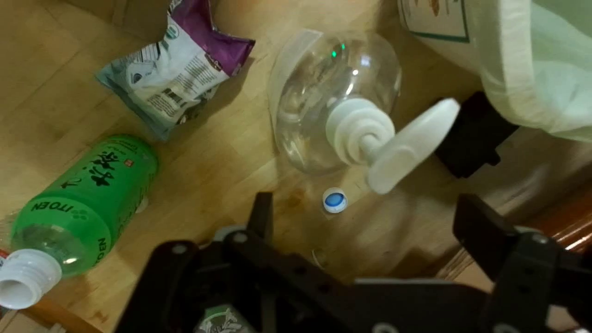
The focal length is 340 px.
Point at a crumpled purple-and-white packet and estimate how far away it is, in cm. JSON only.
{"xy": [180, 69], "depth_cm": 29.2}
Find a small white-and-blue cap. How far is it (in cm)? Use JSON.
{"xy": [335, 200], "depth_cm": 43.7}
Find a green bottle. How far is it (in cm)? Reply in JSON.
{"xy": [88, 198], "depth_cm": 25.1}
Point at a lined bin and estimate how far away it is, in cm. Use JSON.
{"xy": [515, 60], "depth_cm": 17.9}
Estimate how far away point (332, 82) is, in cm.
18.7
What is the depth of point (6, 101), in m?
0.34
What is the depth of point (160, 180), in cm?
40.0
